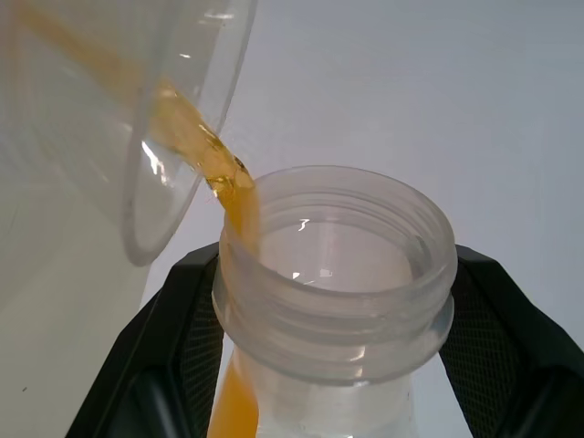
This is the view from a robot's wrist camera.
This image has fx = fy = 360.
(1) How far is pixel (504, 412) from where the picture was taken in centimeters?
Solution: The camera is 6.5 cm from pixel (504, 412).
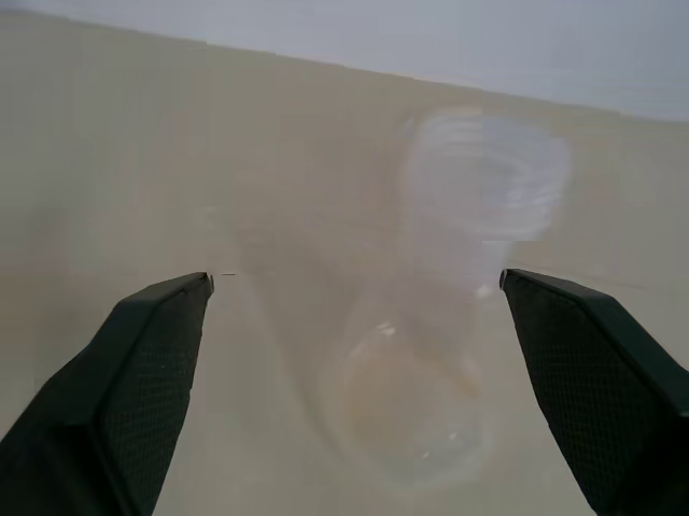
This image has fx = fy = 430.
(2) How far is pixel (108, 384) from where the picture was taken in centimeters?
Solution: The camera is 5.8 cm from pixel (108, 384).
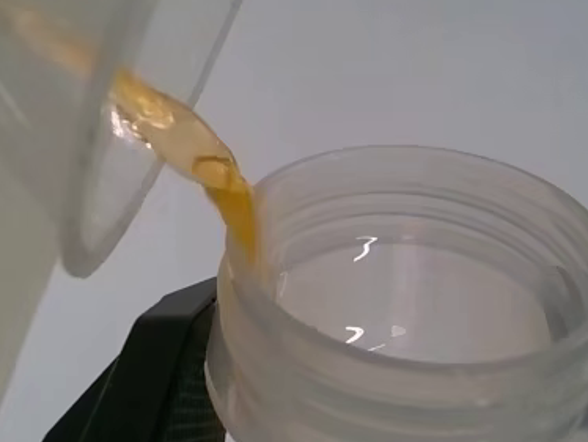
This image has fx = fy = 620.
(3) How far is pixel (216, 394) from where the picture was taken in centimeters?
Solution: The camera is 7.4 cm from pixel (216, 394).
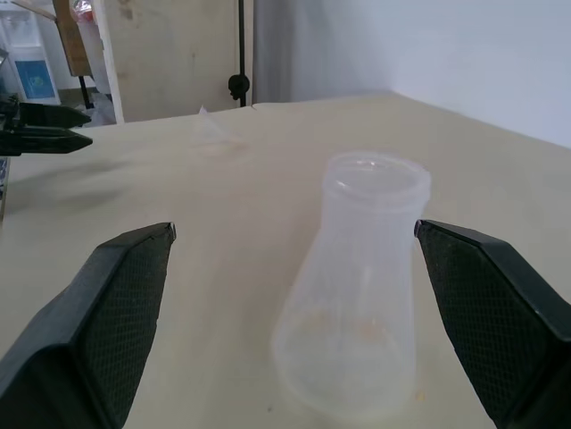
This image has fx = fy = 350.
(4) How far is pixel (108, 405) from where the picture was taken in centimeters?
Solution: The camera is 6.2 cm from pixel (108, 405).
